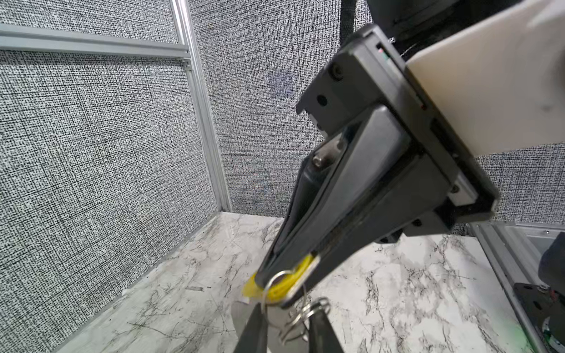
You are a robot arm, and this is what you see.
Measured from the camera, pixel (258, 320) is 3.2 in away.
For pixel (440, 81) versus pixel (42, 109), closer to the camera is pixel (440, 81).
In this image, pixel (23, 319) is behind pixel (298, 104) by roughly 10.3 in.
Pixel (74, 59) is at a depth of 18.3 in.
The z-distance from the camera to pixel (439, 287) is 16.6 in.
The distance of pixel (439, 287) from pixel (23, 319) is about 28.5 in.
